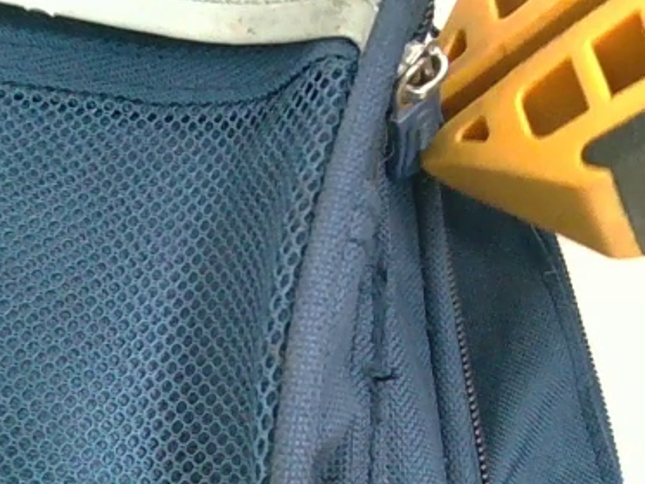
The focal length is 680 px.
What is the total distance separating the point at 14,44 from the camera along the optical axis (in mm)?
132

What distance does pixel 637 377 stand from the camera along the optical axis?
20.0 centimetres

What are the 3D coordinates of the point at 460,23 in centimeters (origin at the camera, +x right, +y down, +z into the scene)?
(2.1, -3.4, 11.0)

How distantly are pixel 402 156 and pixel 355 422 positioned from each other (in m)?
0.04

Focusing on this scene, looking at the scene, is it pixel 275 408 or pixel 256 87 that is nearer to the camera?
pixel 275 408

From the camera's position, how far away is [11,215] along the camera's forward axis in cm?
12.7

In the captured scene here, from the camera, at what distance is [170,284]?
12.1 centimetres

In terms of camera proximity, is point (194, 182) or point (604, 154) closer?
point (604, 154)

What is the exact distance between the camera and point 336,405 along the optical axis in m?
0.09

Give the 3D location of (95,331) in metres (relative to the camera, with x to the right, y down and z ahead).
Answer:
(-0.041, 0.016, 0.120)

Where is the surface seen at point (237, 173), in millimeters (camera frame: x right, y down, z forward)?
(-15, -12, 121)

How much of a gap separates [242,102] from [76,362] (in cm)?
5.6

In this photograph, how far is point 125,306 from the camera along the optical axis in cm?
12.1

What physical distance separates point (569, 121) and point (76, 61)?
91 mm

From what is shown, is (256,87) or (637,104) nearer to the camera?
(637,104)

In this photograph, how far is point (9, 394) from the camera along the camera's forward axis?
4.62 inches

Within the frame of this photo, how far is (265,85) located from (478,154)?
0.141 ft

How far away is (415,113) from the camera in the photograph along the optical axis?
0.345 feet

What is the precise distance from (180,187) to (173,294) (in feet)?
0.07

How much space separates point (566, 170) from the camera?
0.09 meters
